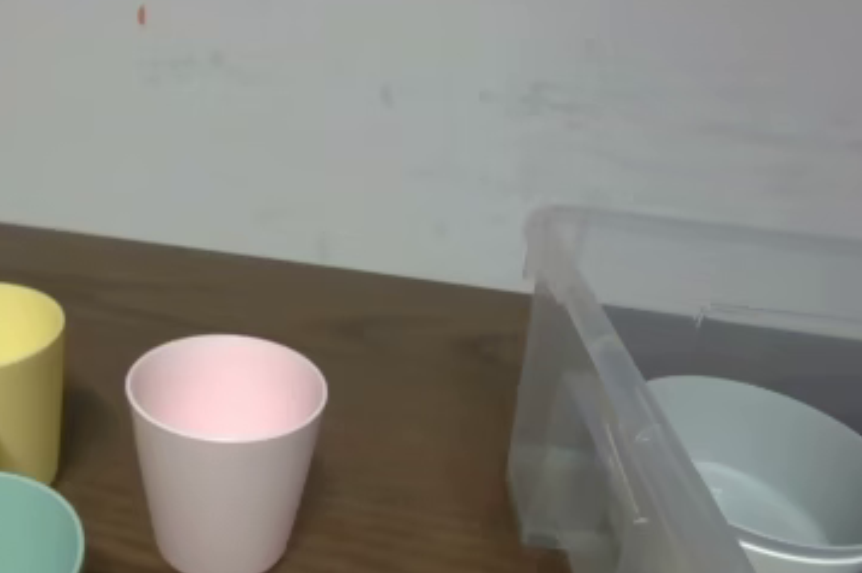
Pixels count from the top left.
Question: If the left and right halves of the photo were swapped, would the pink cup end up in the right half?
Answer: Yes

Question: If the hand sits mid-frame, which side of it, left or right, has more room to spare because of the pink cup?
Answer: Right

